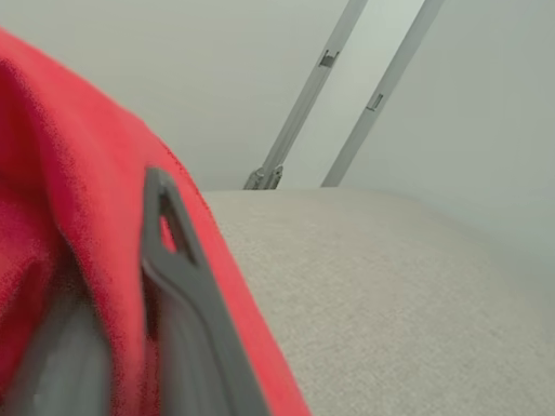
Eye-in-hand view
Query: Is the surface at <283, 160> in front of the surface at <458, 14>, as seen from the camera?
Result: no
Query: Which is the closer of the two, the surface at <461, 346> or the surface at <394, 91>?
Result: the surface at <461, 346>
Query: depth from camera for the surface at <498, 198>
In millimetres, please.
Result: 860 millimeters
